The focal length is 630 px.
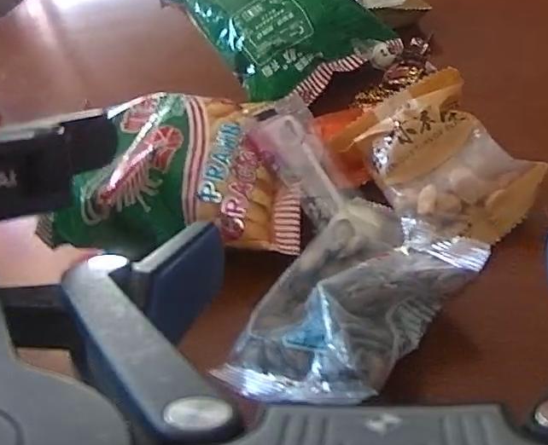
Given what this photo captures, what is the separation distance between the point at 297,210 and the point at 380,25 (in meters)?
0.157

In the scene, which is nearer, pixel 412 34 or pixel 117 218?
pixel 117 218

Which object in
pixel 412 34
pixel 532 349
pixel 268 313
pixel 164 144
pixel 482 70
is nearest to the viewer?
pixel 532 349

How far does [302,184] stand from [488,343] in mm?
109

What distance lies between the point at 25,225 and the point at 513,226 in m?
0.277

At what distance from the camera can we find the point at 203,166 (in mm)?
284

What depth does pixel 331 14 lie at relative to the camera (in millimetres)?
363

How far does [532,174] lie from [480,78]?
0.120m

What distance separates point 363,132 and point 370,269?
0.285ft

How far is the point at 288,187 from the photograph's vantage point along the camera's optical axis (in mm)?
287

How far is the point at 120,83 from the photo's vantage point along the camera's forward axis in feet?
1.600

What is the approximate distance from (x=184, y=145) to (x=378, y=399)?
14.4cm

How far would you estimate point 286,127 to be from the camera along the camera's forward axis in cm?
29.8

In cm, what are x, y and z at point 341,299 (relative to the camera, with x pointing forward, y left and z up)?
(21.1, -2.2, -2.6)

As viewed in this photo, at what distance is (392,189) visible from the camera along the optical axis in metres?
0.263

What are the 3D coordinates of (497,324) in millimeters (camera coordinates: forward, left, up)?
(221, -79, -40)

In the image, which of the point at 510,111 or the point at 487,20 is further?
the point at 487,20

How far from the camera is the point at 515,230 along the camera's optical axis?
24.9 centimetres

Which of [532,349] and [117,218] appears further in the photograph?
[117,218]

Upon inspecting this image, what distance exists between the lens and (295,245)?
27.0 cm

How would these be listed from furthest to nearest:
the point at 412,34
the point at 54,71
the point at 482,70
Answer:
1. the point at 54,71
2. the point at 412,34
3. the point at 482,70

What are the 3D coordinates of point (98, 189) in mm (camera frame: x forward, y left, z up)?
(291, 82, 12)

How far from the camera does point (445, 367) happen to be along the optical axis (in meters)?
0.215
